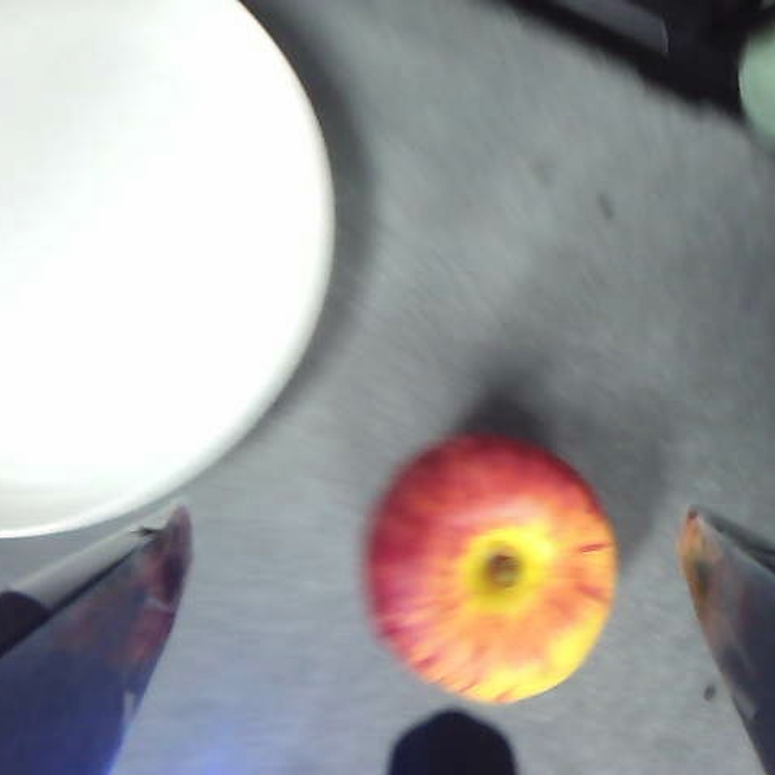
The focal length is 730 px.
In the wrist camera view, aligning the jaws with the apple takes a move of 0.5 in right and 1.4 in down.
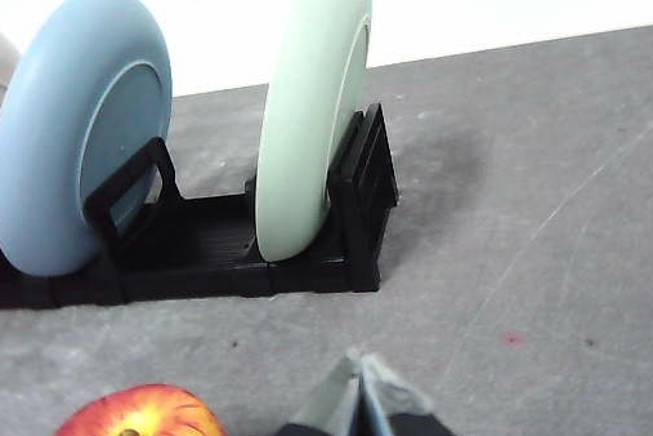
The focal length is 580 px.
In the wrist camera view, aligning the jaws with the apple takes a move of 3.1 in left and 2.6 in down.
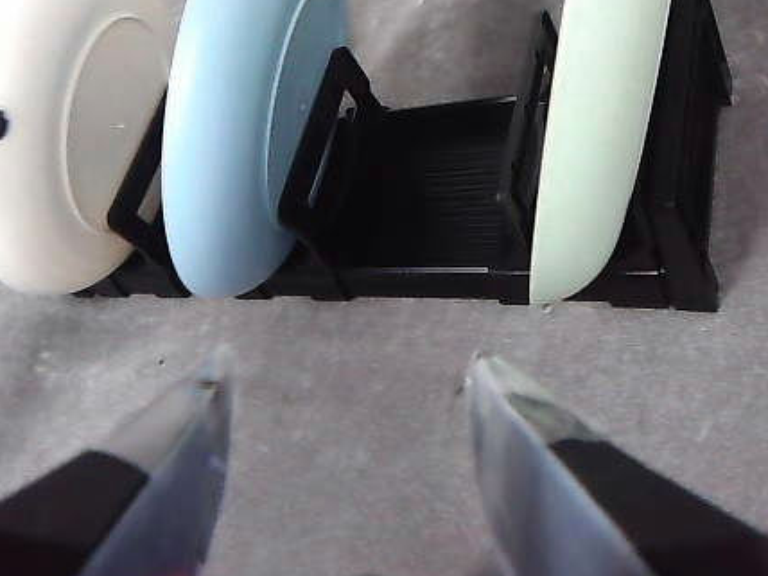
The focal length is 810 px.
In the wrist camera view, aligning the jaws with the light blue plate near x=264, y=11 takes a move of 1.3 in left and 1.3 in up.
